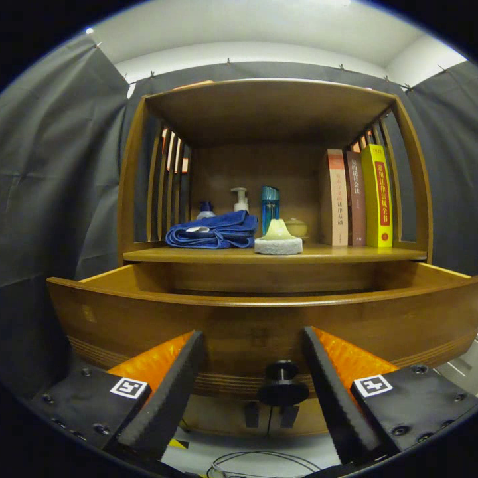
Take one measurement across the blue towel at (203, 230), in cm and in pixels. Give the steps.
Real size ~ 19.0 cm
Opposite edges: (168, 231), (254, 229)
Size in pixels = sqrt((254 - 168)**2 + (231 - 229)**2) = 86 px
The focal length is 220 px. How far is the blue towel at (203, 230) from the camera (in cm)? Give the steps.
Distance from the camera = focal length * real size / size in pixels = 220 * 19.0 / 86 = 48.6 cm
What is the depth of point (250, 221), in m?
0.52
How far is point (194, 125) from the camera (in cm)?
52.2
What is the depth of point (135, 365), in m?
0.09
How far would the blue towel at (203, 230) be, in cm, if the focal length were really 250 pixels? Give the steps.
Distance from the camera = focal length * real size / size in pixels = 250 * 19.0 / 86 = 55.2 cm
